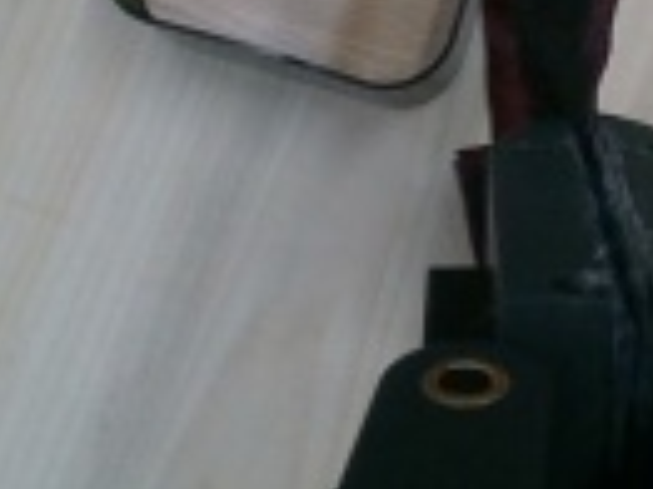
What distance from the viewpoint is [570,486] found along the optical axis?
0.083m

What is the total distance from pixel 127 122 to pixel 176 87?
18 mm

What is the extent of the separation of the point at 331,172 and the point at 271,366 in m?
0.056

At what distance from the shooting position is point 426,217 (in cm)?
30.3

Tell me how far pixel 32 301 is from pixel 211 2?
0.099 metres

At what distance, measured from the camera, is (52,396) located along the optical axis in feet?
1.056

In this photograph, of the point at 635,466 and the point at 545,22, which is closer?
the point at 635,466

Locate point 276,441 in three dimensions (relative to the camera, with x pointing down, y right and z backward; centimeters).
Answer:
(5.3, -1.2, -30.8)

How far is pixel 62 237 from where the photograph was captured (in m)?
0.324

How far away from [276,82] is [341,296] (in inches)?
2.54

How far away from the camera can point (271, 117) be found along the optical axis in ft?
1.030

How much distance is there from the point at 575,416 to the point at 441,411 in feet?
0.053

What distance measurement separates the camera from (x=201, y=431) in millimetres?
312

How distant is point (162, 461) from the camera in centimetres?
31.4

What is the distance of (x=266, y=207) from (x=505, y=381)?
0.241 meters

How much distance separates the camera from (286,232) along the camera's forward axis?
1.021 feet

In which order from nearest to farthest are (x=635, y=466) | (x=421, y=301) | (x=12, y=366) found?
(x=635, y=466) < (x=421, y=301) < (x=12, y=366)

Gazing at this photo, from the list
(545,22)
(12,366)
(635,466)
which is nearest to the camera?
(635,466)

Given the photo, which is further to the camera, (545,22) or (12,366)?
(12,366)

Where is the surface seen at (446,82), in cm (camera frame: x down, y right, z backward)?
(-4.5, 3.4, -29.7)

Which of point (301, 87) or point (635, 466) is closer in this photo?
point (635, 466)

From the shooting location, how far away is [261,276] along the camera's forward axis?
1.023ft

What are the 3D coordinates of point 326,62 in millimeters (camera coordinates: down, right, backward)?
(-51, 1, -302)
